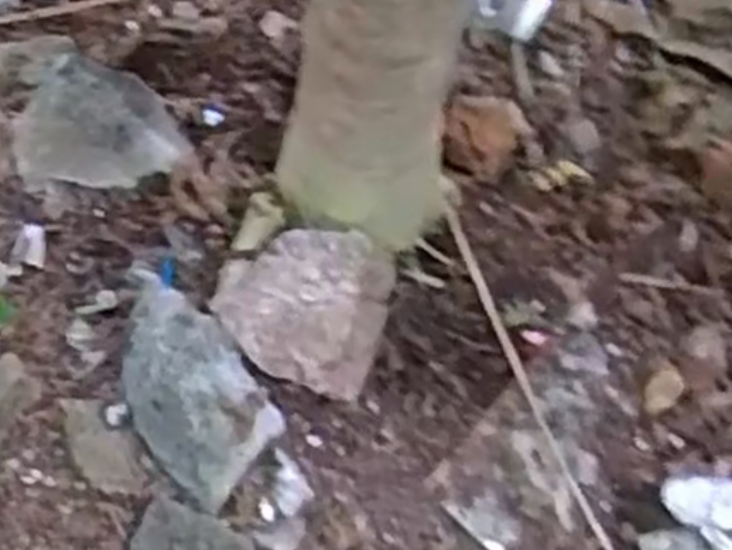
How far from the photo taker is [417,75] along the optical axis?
54.7 cm

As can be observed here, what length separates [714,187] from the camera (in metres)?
0.732

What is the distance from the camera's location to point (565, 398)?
0.669m

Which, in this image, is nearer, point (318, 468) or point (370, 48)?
point (370, 48)

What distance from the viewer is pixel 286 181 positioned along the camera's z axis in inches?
25.52

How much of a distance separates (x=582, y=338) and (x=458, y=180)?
12.1 cm

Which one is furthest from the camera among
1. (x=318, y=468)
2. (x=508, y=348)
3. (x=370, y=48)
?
(x=508, y=348)

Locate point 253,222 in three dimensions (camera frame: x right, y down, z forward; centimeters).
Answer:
(-6.7, -3.1, 65.9)

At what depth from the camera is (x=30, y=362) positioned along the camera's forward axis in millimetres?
601

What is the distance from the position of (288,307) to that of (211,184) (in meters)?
0.105

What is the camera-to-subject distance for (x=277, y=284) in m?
0.598

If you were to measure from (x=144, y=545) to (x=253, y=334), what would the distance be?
123 mm

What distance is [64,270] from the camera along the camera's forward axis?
643mm

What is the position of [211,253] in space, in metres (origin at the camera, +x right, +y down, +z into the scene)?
(-0.091, -0.012, 0.653)

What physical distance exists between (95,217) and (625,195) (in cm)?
33.5

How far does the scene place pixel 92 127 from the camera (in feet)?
2.141

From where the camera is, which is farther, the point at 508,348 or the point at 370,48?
the point at 508,348

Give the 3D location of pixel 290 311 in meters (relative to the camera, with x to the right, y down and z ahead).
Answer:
(-0.041, 0.020, 0.591)

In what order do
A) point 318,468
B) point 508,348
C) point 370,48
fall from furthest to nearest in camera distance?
point 508,348 → point 318,468 → point 370,48

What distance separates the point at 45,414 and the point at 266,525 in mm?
133

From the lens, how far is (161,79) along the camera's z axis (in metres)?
0.713

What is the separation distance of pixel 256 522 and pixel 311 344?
0.099m
